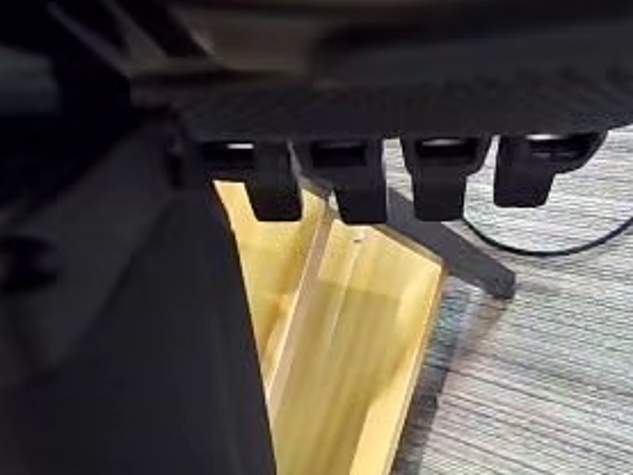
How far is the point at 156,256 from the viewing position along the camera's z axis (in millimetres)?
60

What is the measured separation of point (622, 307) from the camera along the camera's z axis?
22.35 inches

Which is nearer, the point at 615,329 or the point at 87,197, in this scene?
the point at 87,197

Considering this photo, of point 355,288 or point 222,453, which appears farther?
point 355,288

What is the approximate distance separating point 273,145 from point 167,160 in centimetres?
2.5

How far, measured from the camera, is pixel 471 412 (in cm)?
61.7

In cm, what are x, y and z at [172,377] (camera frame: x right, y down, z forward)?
(-1.3, 1.2, 6.1)

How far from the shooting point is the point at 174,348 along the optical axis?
6.1cm

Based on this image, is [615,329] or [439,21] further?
[615,329]

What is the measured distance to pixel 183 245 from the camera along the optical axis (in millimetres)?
63

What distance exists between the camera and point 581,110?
0.221ft

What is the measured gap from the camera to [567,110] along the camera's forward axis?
0.067m

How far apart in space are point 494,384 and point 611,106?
0.580 metres

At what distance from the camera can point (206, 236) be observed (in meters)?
0.067

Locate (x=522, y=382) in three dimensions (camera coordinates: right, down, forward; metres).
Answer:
(0.185, 0.130, 0.598)

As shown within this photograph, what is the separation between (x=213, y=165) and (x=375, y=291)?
0.478 m

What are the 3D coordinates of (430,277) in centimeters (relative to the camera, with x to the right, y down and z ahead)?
(9.5, 3.3, 56.3)

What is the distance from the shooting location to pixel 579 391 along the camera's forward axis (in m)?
0.568

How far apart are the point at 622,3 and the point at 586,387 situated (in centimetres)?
57.3

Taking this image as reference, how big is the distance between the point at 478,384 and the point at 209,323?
1.941 feet
